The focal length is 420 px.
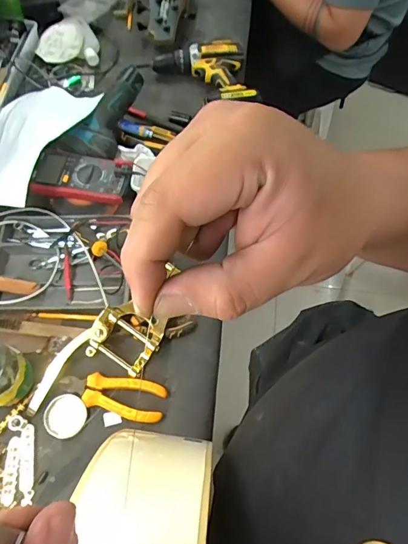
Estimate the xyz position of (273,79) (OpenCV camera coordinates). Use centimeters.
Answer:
(20.5, -56.5, 123.9)

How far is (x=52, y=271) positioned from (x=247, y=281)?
616mm

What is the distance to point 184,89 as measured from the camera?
910mm

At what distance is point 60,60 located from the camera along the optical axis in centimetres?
95.1

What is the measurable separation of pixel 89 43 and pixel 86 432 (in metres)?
0.811

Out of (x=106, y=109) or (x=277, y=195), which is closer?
(x=277, y=195)

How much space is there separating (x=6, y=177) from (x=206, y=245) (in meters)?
0.683

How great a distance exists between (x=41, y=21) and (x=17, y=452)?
929 mm

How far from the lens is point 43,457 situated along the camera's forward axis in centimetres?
58.9

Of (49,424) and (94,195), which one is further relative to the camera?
(94,195)

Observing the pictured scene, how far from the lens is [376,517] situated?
0.692 ft

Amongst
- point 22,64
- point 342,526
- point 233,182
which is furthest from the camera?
point 22,64

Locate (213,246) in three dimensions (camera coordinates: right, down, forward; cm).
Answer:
(0.4, -1.1, 18.5)

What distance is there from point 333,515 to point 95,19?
1.141 meters

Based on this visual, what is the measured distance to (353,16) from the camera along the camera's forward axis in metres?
1.077

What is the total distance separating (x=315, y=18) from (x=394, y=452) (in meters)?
1.236

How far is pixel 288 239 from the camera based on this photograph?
17.1 cm

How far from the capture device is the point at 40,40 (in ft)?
3.177

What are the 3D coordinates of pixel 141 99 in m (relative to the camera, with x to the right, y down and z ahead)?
(-0.129, -0.361, 0.883)

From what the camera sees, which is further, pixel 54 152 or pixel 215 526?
pixel 54 152

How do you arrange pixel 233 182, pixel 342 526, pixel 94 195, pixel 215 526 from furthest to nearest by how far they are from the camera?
pixel 94 195, pixel 215 526, pixel 342 526, pixel 233 182

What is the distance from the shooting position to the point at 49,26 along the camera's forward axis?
988 millimetres

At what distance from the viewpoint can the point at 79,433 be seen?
609 mm
